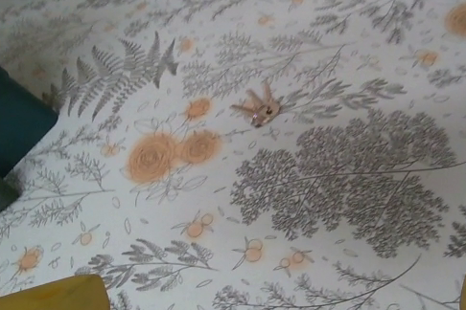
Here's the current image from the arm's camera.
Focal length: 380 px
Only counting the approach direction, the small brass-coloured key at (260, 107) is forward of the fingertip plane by 217 mm.
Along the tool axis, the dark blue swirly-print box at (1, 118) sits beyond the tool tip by 222 mm.
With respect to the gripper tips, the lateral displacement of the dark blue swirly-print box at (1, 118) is 231 mm to the left.
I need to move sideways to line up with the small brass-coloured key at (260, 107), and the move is 15 mm to the left.
